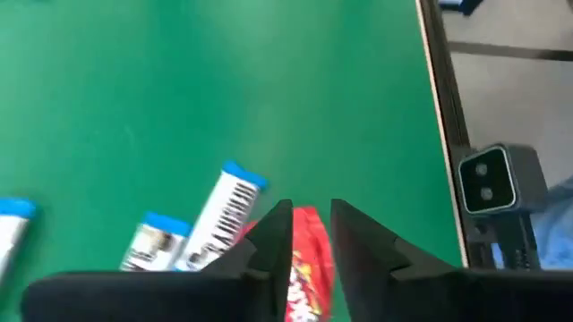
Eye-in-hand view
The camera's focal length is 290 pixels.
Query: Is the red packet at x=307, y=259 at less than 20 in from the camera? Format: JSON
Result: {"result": true}
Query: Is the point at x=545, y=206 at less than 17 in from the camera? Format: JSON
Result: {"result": true}
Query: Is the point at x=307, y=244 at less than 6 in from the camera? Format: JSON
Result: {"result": false}
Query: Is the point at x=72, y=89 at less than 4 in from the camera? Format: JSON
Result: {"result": false}
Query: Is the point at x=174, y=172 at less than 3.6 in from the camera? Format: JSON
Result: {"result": false}
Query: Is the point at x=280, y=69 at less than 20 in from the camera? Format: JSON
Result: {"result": true}
